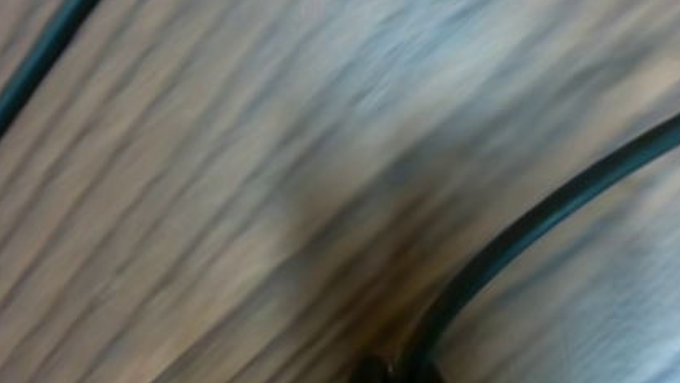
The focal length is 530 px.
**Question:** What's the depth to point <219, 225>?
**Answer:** around 10.7 cm

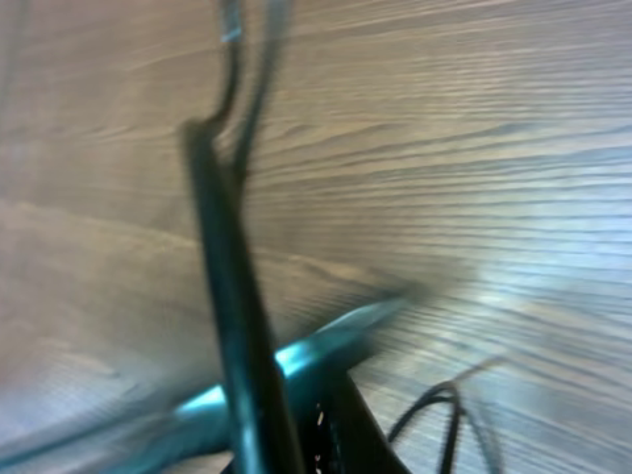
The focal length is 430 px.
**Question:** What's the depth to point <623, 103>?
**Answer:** around 26.2 cm

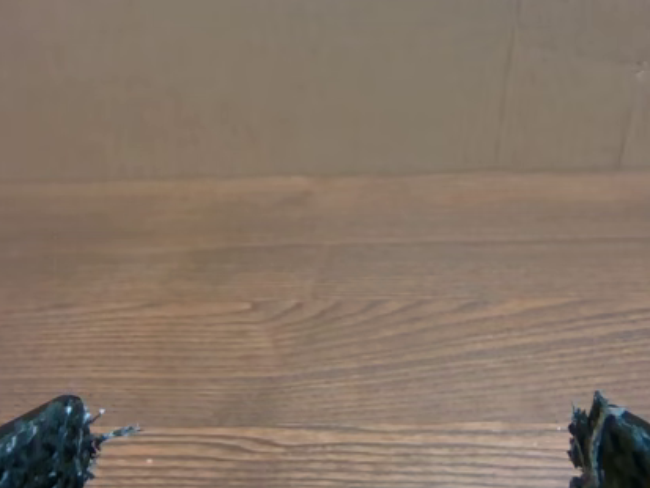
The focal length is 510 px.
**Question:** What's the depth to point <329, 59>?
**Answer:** around 55.8 cm

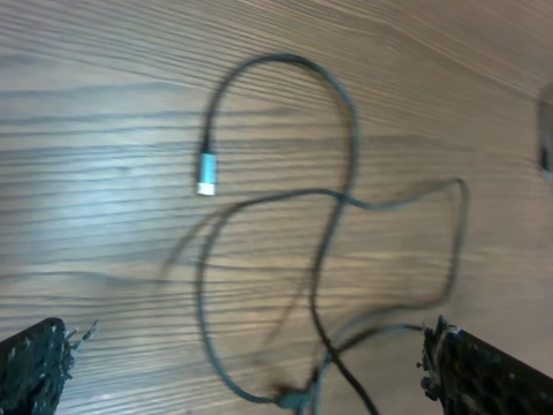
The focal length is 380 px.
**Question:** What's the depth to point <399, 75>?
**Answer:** around 37.9 cm

